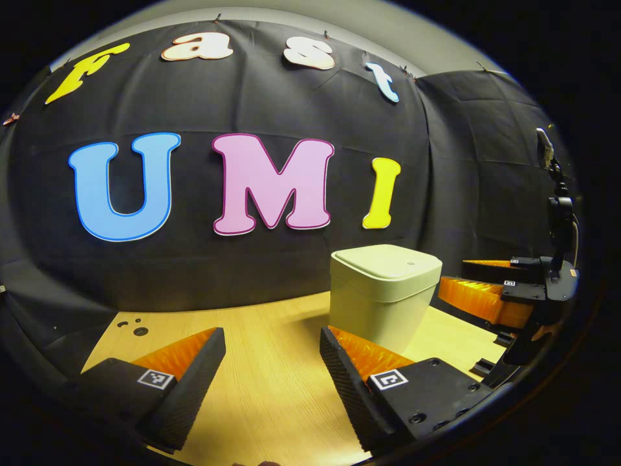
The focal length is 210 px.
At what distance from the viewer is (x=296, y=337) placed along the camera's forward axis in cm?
52.4

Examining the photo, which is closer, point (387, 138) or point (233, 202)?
point (233, 202)

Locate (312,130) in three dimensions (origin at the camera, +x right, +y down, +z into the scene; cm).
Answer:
(2.0, -36.1, 57.5)

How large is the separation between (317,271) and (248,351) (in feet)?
1.266

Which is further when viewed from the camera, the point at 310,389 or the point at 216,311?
the point at 216,311

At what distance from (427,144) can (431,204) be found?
0.377 metres

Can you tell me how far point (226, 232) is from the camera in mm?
521

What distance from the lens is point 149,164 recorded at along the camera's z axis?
1.186ft

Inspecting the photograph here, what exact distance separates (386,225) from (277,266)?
0.486 m

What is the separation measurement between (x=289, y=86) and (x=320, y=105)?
12.5cm

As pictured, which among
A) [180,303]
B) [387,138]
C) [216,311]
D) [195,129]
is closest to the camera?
[195,129]

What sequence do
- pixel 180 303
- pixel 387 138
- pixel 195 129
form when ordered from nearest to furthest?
pixel 195 129 → pixel 180 303 → pixel 387 138

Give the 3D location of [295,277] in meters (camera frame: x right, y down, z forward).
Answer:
(-0.047, 0.172, 0.691)

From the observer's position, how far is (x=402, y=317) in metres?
0.359

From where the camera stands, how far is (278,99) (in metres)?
0.498

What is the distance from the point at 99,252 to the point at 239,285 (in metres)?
0.456

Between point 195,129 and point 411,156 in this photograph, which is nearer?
point 195,129

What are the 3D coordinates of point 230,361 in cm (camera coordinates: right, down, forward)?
(-18.1, 36.6, 39.4)

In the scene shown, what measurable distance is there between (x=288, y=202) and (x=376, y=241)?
0.420 meters

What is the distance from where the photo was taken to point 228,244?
1.772 feet

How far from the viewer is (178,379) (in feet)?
0.186

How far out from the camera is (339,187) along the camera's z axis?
2.182ft

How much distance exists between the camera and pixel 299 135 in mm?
558
